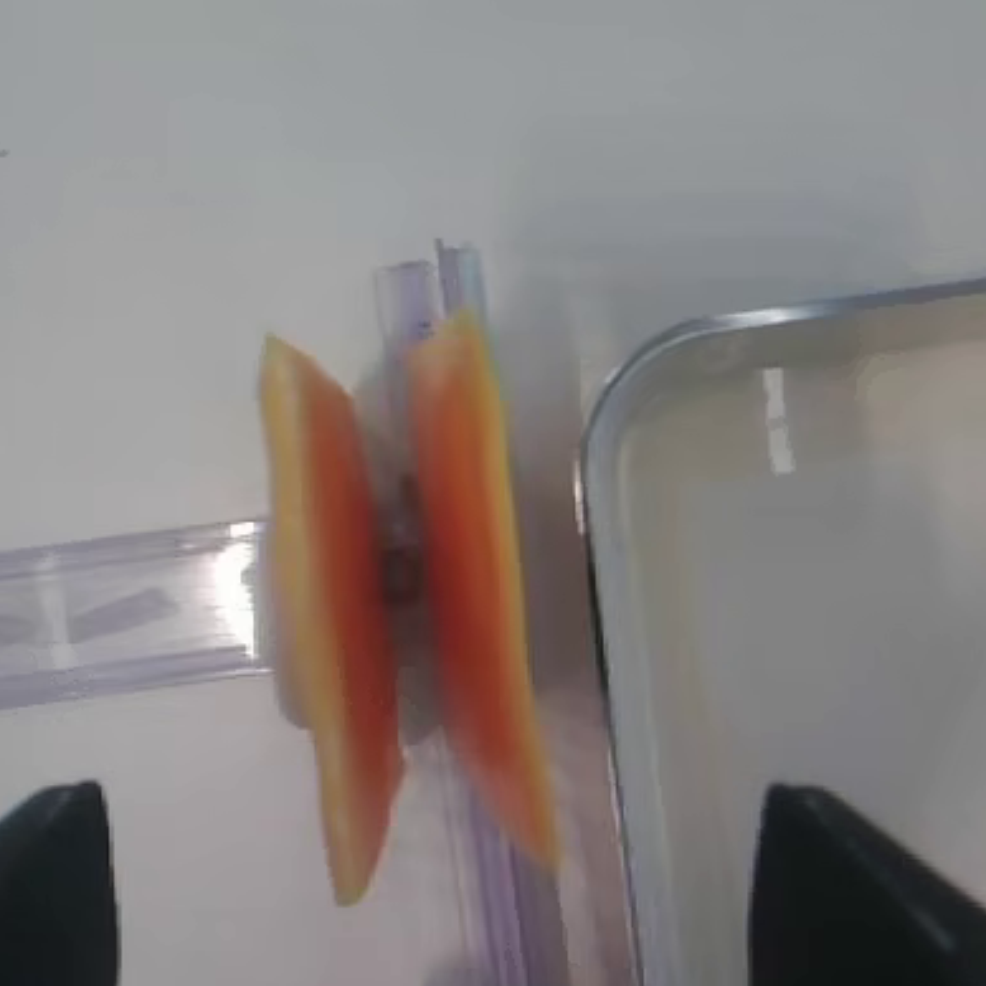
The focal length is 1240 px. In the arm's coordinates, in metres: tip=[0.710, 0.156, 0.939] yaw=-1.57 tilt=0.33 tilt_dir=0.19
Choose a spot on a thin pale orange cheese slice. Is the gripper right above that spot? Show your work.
Thin pale orange cheese slice: at (325, 520)
Spot straight below the gripper: (459, 665)
Gap right in the picture ≈ -0.019 m
Gap up in the picture ≈ 0.029 m
Picture right, in the arm's axes = (cos(yaw), sin(yaw)) = (cos(-1.57), sin(-1.57)) = (0.001, -1.000)
Picture up, in the arm's axes = (-sin(yaw), cos(yaw)) = (1.000, 0.001)
Move = gap right × picture right + gap up × picture up = -0.019 × (0.001, -1.000) + 0.029 × (1.000, 0.001) = (0.029, 0.019) m
Goal = tip + move = (0.710, 0.156) + (0.029, 0.019) = (0.739, 0.175) m
Distance to move = √(0.029² + 0.019²) = 0.035 m
Lined up (within 0.02 m)? 0.035 ≥ 0.02, so no
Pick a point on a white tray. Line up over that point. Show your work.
White tray: at (911, 546)
Spot straight below the gripper: (459, 665)
Gap right in the picture ≈ 0.095 m
Gap up in the picture ≈ 0.022 m
Picture right, in the arm's axes = (cos(yaw), sin(yaw)) = (cos(-1.57), sin(-1.57)) = (0.001, -1.000)
Picture up, in the arm's axes = (-sin(yaw), cos(yaw)) = (1.000, 0.001)
Move = gap right × picture right + gap up × picture up = 0.095 × (0.001, -1.000) + 0.022 × (1.000, 0.001) = (0.022, -0.095) m
Goal = tip + move = (0.710, 0.156) + (0.022, -0.095) = (0.732, 0.061) m
Distance to move = √(0.022² + (-0.095)²) = 0.098 m
Lined up to begin with (within 0.02 m)? 0.098 ≥ 0.02, so no
